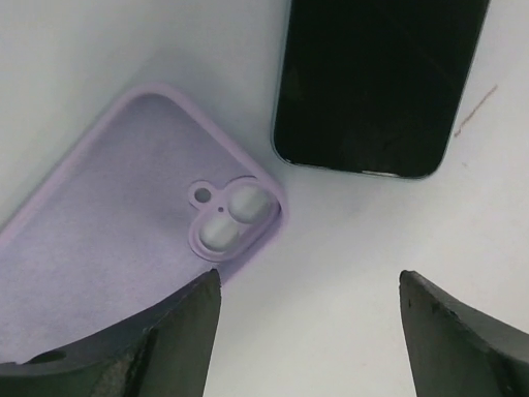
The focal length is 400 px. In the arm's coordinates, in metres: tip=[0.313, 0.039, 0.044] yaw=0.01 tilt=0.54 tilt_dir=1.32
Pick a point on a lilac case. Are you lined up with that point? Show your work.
Lilac case: pixel (104, 243)
Where the gripper would land: (299, 245)
Offset right in the picture ≈ -0.079 m
Offset up in the picture ≈ 0.007 m
Picture right, in the arm's axes = (cos(yaw), sin(yaw)) = (cos(0.01), sin(0.01)) = (1.000, 0.010)
Picture up, in the arm's axes = (-sin(yaw), cos(yaw)) = (-0.010, 1.000)
Move = offset right * picture right + offset up * picture up = -0.079 * (1.000, 0.010) + 0.007 * (-0.010, 1.000) = (-0.079, 0.006) m
Goal = tip + move = (0.313, 0.039) + (-0.079, 0.006) = (0.234, 0.045) m
Length of the move = sqrt((-0.079)^2 + 0.006^2) = 0.079 m
Lined up (within 0.02 m)? 0.079 >= 0.02, so no
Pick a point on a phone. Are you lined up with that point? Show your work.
Phone: pixel (379, 52)
Where the gripper would land: (299, 245)
Offset right in the picture ≈ 0.030 m
Offset up in the picture ≈ 0.077 m
Picture right, in the arm's axes = (cos(yaw), sin(yaw)) = (cos(0.01), sin(0.01)) = (1.000, 0.010)
Picture up, in the arm's axes = (-sin(yaw), cos(yaw)) = (-0.010, 1.000)
Move = offset right * picture right + offset up * picture up = 0.030 * (1.000, 0.010) + 0.077 * (-0.010, 1.000) = (0.029, 0.077) m
Goal = tip + move = (0.313, 0.039) + (0.029, 0.077) = (0.342, 0.116) m
Length of the move = sqrt(0.029^2 + 0.077^2) = 0.082 m
Lined up (within 0.02 m)? 0.082 >= 0.02, so no
